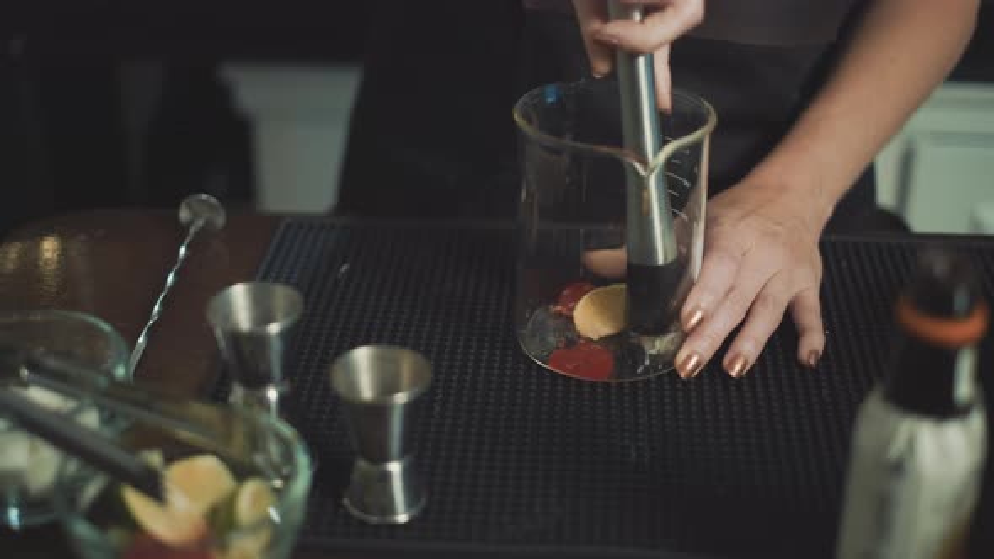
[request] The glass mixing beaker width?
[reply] around 9.0 centimetres
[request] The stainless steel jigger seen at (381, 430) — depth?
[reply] around 83.1 centimetres
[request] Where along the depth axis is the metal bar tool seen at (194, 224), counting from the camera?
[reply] around 109.9 centimetres
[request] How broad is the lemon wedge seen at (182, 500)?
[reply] around 3.1 centimetres
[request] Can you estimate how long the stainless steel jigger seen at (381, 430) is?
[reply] around 7.6 centimetres
